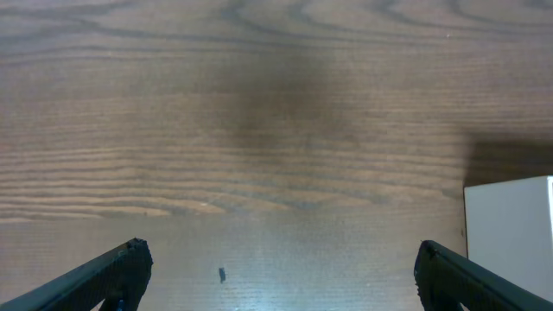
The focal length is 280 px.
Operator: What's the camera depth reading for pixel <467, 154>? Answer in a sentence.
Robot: I'd estimate 12.6 in.
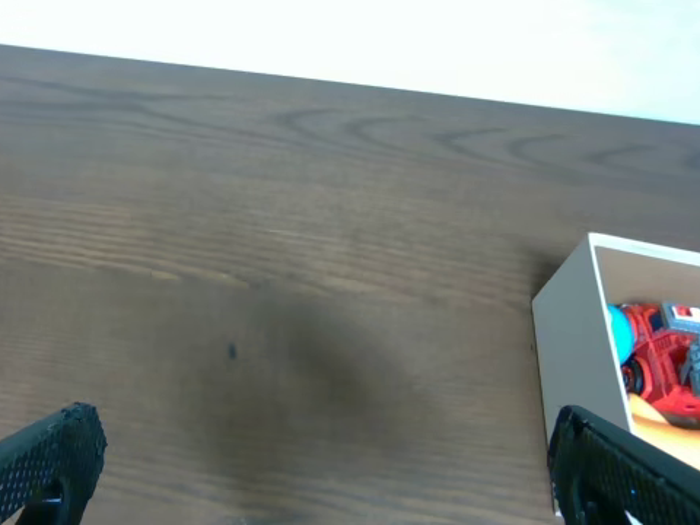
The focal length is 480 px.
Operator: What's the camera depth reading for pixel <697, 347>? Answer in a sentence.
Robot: I'd estimate 14.0 in.
